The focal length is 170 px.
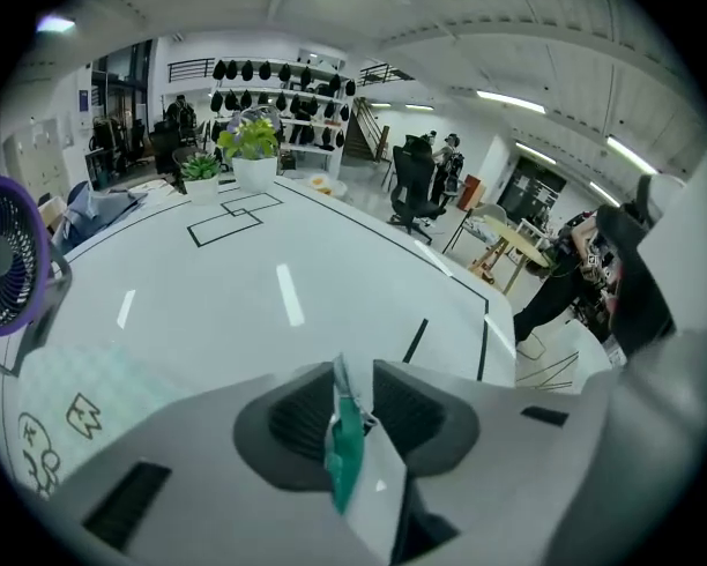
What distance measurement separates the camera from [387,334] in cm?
16.2

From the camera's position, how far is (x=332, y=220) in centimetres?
28.9

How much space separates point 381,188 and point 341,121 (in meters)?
1.75

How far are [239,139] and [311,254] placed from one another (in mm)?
262

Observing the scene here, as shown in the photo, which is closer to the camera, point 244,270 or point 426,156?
point 244,270

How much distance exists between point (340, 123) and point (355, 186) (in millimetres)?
1279

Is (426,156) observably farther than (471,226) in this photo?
No

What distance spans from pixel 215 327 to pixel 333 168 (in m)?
3.60

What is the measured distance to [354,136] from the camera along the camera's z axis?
4893 mm

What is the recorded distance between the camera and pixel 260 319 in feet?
0.46

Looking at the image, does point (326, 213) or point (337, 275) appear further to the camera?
point (326, 213)

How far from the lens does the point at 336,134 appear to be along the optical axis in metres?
2.20

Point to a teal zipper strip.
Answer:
[345, 452]

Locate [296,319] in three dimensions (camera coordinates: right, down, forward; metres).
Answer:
(-0.051, 0.033, 0.151)

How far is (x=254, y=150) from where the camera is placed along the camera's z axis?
245mm

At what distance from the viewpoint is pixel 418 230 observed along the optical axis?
1969 millimetres

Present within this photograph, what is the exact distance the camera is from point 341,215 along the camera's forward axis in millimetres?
307

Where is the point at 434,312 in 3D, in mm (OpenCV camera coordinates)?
(96, 35, 194)
